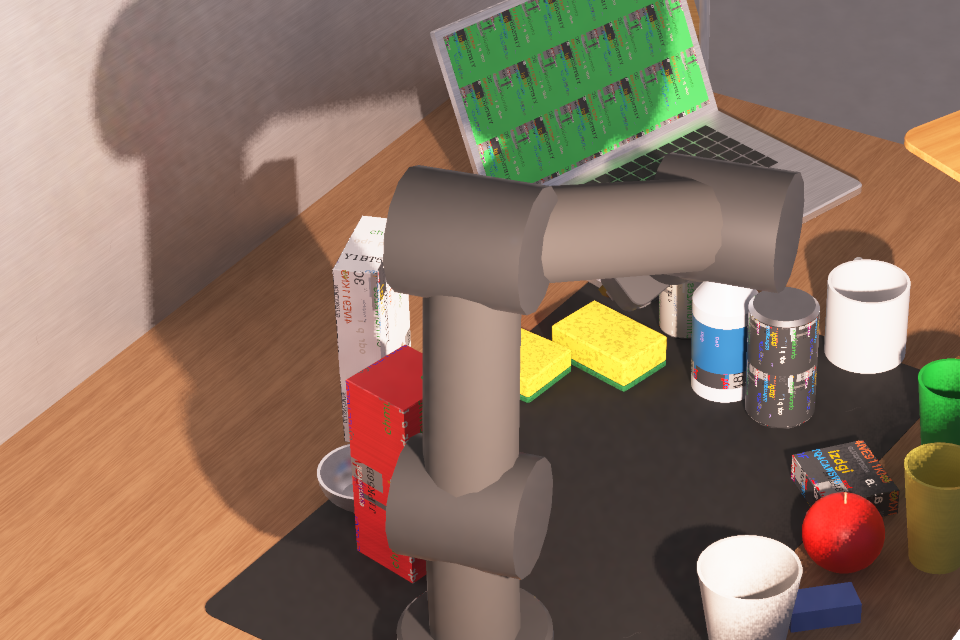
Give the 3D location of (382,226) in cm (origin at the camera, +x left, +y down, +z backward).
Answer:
(9.0, -8.6, -244.7)

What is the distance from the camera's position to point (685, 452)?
2.468 metres

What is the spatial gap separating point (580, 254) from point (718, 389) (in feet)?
1.687

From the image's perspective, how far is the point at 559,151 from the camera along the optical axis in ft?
9.350

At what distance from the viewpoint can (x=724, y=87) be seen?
192.97 inches

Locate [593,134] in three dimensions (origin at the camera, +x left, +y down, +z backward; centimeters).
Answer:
(-12.3, -20.1, -287.6)

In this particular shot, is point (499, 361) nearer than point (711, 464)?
Yes

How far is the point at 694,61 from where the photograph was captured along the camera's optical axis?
2.957 meters

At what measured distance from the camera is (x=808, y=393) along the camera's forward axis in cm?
247.8

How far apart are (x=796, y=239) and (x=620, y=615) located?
36.1 cm

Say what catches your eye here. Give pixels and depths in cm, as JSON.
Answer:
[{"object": "cup", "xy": [748, 588], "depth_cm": 224.3}]

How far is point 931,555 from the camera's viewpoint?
2.300 metres

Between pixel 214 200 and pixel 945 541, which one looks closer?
pixel 945 541

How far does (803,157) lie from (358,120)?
0.486 metres

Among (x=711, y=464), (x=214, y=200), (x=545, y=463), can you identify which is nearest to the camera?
(x=545, y=463)

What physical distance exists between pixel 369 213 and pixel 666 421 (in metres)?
0.490

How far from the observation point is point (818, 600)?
2.256 m

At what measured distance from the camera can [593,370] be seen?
2.572 metres
